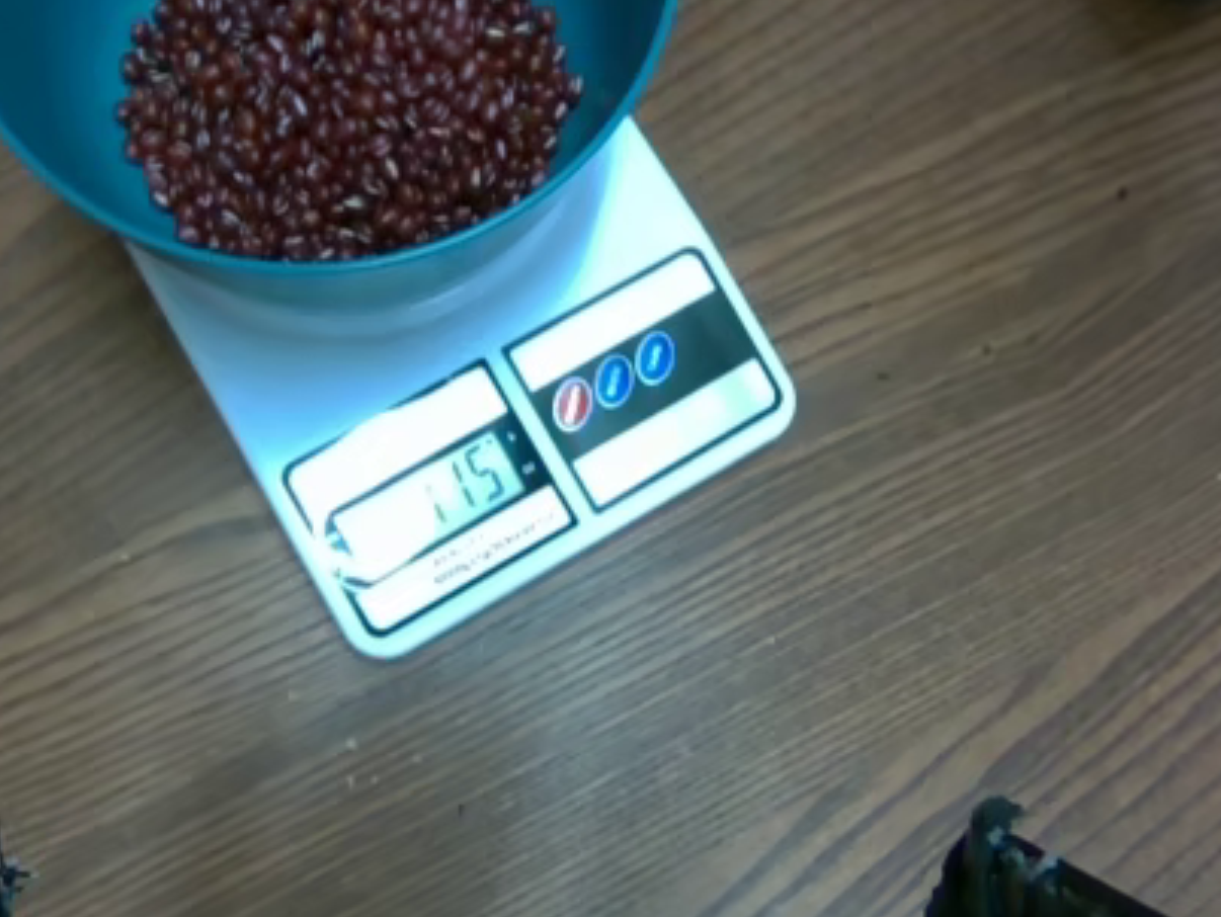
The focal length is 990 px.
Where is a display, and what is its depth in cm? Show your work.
Position in the image: (454, 493)
Edges: (347, 550), (511, 459)
Size in the image = √((511 − 347)² + (550 − 459)²) = 188 px
Real size ≈ 5.4 cm
Distance from the camera = focal length × real size ÷ size in the image = 990 × 5.4 ÷ 188 = 28.4 cm
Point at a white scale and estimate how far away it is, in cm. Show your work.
Position in the image: (472, 420)
Edges: (251, 463), (694, 216)
Size in the image = √((694 − 251)² + (463 − 216)²) = 507 px
Real size ≈ 15.1 cm
Distance from the camera = focal length × real size ÷ size in the image = 990 × 15.1 ÷ 507 = 29.5 cm
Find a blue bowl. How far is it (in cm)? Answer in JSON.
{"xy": [34, 25], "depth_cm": 24.6}
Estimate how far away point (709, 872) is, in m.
0.287
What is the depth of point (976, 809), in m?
0.291
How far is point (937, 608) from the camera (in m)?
0.303
